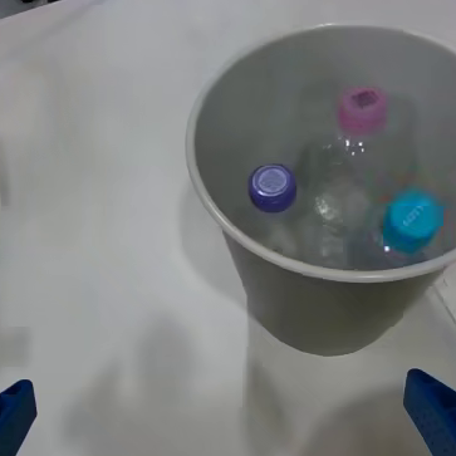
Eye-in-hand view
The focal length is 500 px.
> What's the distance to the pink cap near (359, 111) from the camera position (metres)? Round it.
The camera is 0.32m from the pink cap near (359, 111).
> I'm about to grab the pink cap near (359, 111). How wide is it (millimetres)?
My estimate is 30mm.
